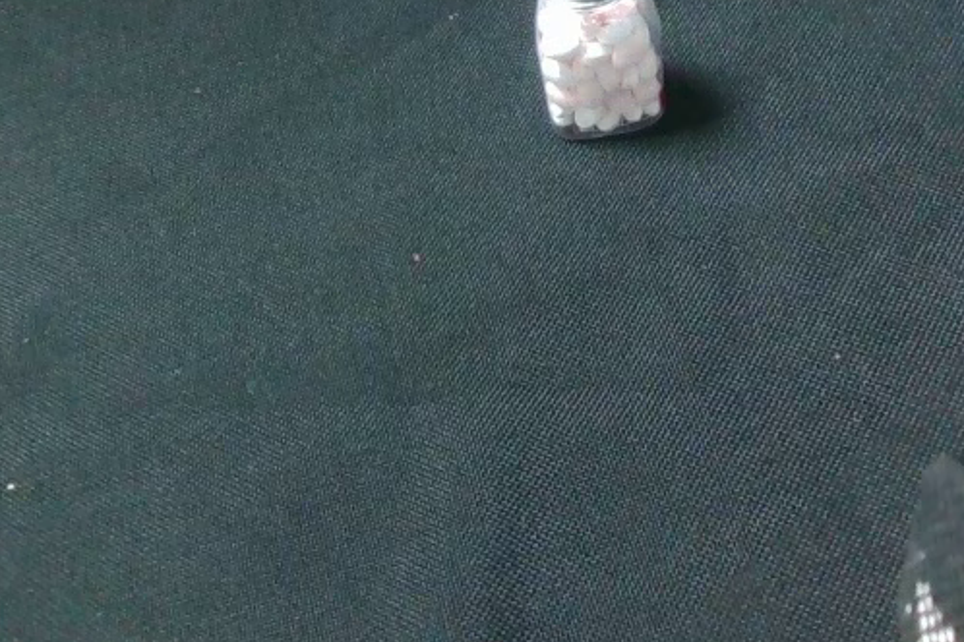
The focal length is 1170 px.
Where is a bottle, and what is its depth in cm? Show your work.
Pixel: (599, 26)
Endpoints: (537, 24), (659, 18)
Apparent size = sqrt((659 - 537)^2 + (24 - 18)^2) = 122 px
Actual size ≈ 4.2 cm
Depth = focal length * actual size / apparent size = 1170 * 4.2 / 122 = 40.3 cm
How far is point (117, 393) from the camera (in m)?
0.433
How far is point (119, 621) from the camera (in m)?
0.387
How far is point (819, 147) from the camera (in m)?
0.418
